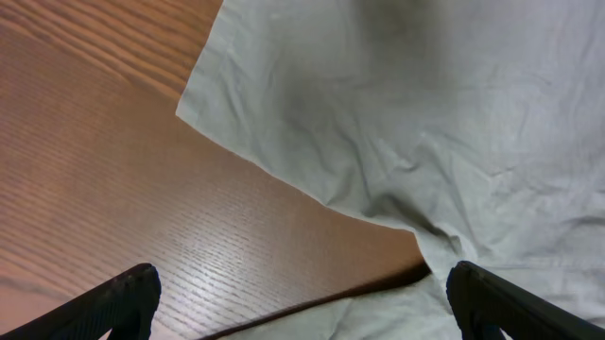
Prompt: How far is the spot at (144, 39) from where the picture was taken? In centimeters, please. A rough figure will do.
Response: 26 cm.

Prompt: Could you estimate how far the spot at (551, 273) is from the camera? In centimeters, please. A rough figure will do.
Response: 28 cm.

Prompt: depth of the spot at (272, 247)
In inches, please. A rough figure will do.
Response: Somewhere near 10 in.

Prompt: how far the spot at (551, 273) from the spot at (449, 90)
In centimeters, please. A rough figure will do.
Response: Estimated: 19 cm.

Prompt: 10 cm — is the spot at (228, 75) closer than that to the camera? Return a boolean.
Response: False

